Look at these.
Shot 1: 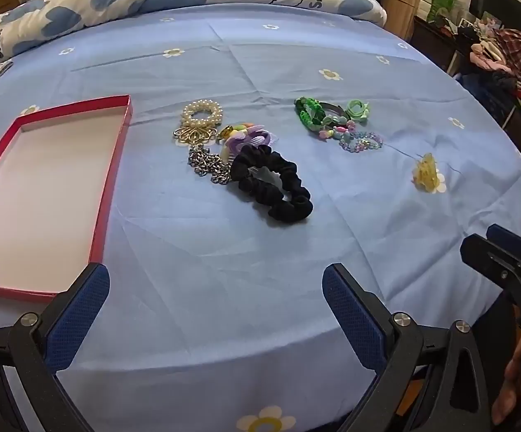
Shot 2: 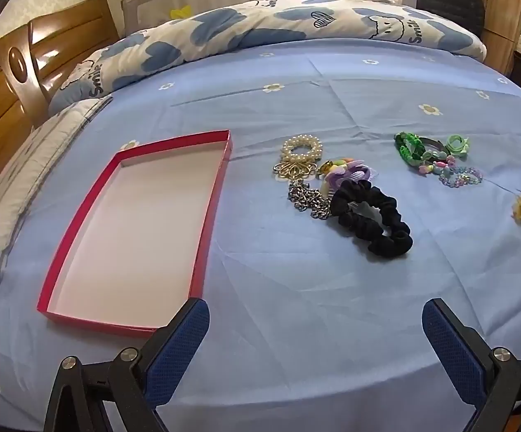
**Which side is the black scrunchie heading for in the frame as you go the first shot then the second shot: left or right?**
Right

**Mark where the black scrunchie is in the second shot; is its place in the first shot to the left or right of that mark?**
Left

